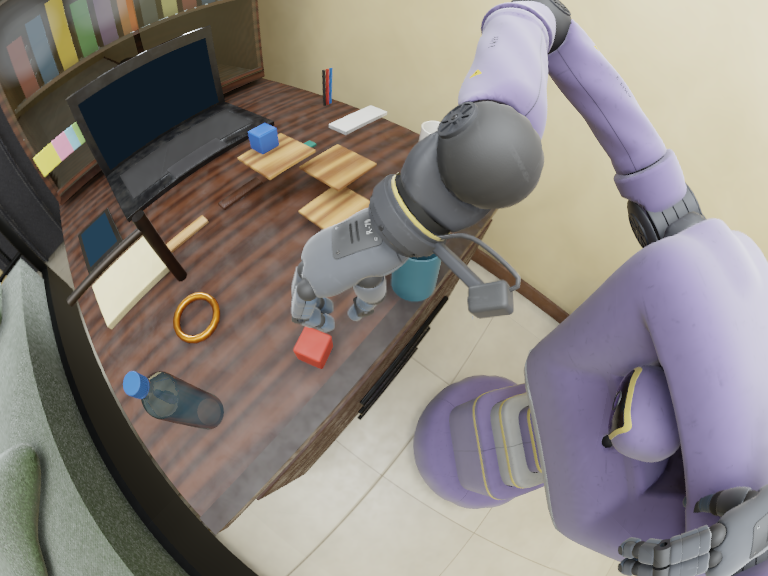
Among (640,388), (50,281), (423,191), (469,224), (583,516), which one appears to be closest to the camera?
(423,191)

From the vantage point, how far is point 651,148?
0.738ft

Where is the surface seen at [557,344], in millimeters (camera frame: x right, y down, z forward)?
(267, 87, 396)

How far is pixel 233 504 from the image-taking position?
0.349 metres

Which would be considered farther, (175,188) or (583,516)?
(175,188)

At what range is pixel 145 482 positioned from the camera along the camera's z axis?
2.233 feet

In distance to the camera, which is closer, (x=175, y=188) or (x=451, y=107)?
(x=175, y=188)

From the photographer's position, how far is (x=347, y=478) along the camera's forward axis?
1.019 meters

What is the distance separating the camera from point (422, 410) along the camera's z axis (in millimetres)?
1194

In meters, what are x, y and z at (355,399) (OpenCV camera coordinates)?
(-0.067, 0.263, 0.662)

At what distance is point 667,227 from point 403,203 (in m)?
0.346

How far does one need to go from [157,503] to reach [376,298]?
1.191 m

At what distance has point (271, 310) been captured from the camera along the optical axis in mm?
539

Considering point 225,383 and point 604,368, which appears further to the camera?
point 225,383

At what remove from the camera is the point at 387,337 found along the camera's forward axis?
531 millimetres

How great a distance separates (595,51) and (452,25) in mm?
925

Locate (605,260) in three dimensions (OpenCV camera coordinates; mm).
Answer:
(991, -123, 1061)

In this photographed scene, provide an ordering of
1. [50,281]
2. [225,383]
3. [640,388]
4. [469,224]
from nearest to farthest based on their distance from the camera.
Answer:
[469,224], [640,388], [225,383], [50,281]

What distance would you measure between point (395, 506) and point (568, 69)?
1.375 meters

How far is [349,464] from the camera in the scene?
105.0 cm

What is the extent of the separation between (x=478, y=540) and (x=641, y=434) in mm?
1184

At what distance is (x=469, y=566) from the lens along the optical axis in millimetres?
829

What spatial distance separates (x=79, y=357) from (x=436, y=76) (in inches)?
81.56
